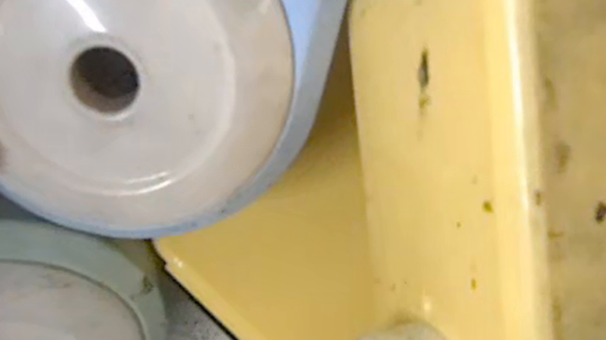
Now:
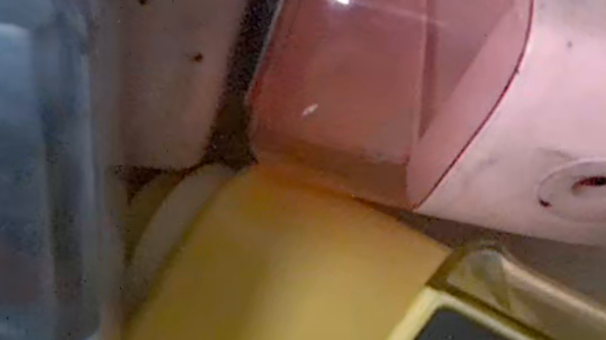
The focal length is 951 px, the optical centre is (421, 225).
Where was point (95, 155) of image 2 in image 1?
out of view
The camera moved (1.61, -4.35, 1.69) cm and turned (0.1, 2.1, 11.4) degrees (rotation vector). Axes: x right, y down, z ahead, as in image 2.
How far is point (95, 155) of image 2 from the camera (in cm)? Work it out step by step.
Match in image 1: out of view, so can't triangulate
Depth by eye ≈ 10.6 cm
